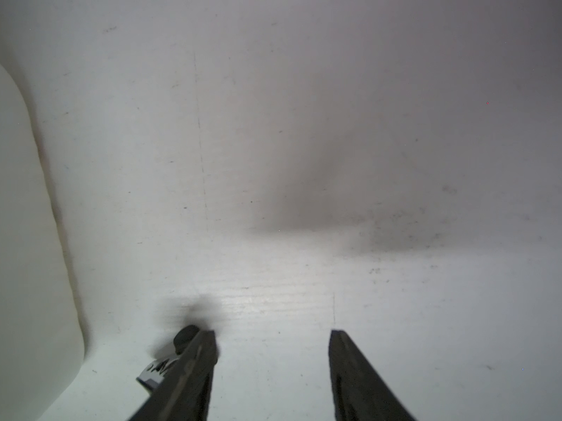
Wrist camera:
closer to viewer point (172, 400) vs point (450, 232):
Point (172, 400)
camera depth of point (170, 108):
122 mm
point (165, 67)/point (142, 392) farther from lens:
Point (142, 392)
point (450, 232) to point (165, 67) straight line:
162 mm
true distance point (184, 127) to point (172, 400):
111 mm
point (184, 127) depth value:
123 mm
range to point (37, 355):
127 mm
